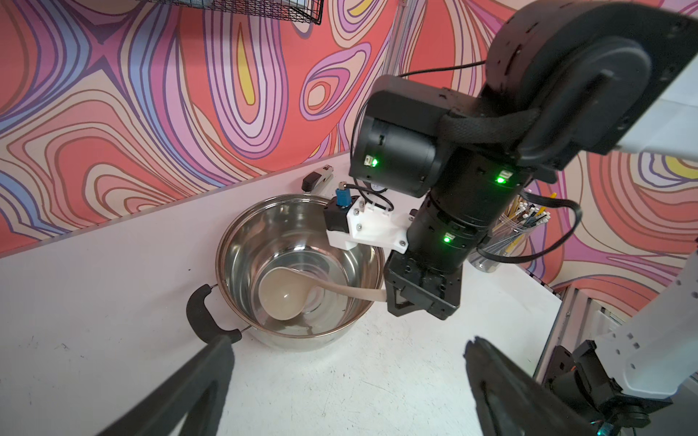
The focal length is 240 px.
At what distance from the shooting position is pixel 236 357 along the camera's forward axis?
37.3 centimetres

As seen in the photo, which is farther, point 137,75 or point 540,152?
point 137,75

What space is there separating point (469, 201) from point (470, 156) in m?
0.03

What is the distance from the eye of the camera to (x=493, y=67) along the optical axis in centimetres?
16.2

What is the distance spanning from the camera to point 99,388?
1.050 feet

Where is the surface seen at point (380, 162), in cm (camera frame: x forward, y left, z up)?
(16.2, -2.0, 3.2)

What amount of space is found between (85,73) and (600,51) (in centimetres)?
61.5

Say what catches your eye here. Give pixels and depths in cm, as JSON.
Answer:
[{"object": "spoon", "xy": [281, 296], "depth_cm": 38.7}, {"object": "pot", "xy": [241, 241], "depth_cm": 40.9}]

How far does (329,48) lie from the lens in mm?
645

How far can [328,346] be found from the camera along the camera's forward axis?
41.0cm

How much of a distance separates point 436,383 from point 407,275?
300 mm

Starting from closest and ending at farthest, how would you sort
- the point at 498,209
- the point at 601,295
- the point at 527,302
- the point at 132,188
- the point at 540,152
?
the point at 540,152
the point at 498,209
the point at 132,188
the point at 527,302
the point at 601,295

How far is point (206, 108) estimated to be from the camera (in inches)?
20.78

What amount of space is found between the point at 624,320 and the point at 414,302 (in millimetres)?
706

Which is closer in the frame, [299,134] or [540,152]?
[540,152]

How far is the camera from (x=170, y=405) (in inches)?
2.54

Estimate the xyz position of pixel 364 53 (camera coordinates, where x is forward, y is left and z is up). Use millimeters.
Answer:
(726, -42, 447)

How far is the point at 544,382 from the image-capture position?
42.8 cm
